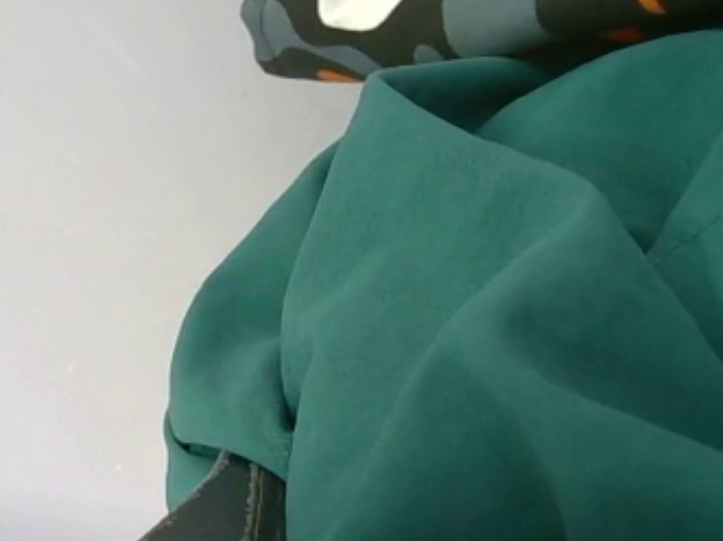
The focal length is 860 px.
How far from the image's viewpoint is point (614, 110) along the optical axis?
15.1 cm

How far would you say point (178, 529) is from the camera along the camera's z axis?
0.290 feet

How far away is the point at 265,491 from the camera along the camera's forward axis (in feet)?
0.330

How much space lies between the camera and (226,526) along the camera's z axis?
0.292 feet

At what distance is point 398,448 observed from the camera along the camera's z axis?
3.51 inches

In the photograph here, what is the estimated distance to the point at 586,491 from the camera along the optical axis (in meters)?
0.082

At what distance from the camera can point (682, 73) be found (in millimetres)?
150

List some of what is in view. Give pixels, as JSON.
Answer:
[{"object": "dark teal cloth", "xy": [575, 367]}]
